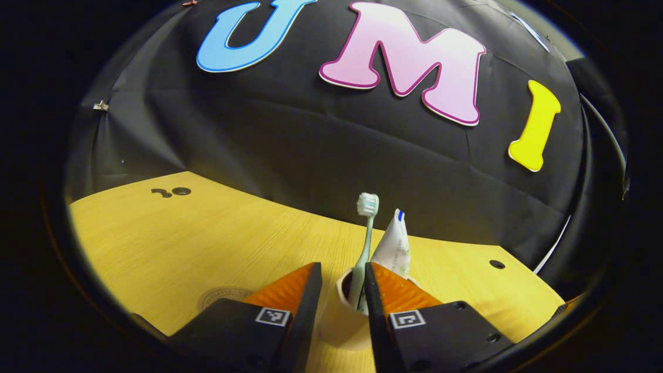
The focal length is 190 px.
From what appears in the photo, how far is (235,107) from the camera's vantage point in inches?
14.18

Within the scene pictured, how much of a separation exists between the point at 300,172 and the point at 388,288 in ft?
1.104

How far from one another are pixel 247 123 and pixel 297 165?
0.161m

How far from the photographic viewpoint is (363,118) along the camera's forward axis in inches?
13.30

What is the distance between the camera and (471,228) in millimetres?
392

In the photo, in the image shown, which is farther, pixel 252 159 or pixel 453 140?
pixel 252 159

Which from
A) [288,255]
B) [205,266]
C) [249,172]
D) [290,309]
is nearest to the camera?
[290,309]

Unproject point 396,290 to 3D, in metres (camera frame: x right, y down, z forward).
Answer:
(0.040, 0.076, 0.098)

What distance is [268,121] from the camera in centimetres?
36.5

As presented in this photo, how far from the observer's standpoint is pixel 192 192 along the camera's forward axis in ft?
1.222

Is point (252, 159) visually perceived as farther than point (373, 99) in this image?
Yes

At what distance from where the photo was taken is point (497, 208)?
35.6 cm

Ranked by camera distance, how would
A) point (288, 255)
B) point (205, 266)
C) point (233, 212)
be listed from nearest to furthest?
point (205, 266)
point (288, 255)
point (233, 212)

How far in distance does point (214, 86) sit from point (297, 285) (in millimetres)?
499

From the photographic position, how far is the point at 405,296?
8.9 cm

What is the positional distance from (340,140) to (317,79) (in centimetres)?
15.2

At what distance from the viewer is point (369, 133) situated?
0.348m

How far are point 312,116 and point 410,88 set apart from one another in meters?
0.206

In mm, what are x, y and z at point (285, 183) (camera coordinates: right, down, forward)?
(-106, -6, 420)

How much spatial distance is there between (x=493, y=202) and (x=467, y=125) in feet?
0.790

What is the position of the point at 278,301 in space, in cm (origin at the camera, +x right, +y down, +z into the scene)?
(-3.2, 7.4, 8.6)

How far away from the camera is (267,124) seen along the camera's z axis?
368 mm

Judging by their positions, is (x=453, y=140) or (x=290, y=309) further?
(x=453, y=140)
